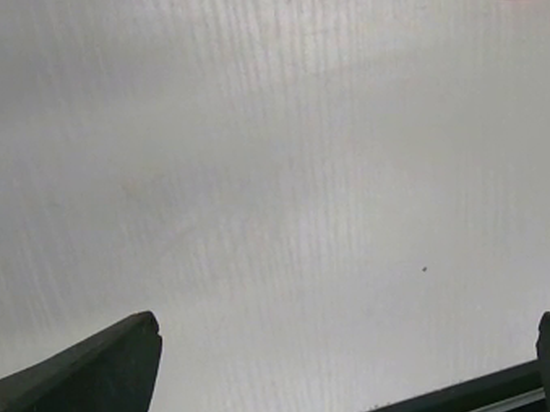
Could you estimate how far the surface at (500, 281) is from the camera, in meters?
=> 0.316
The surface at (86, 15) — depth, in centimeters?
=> 23.4
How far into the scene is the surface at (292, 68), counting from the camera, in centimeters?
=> 25.7
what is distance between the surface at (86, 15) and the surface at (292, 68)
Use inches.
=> 3.0
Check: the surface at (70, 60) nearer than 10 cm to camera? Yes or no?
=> No.
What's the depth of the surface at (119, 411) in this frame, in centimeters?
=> 12.5
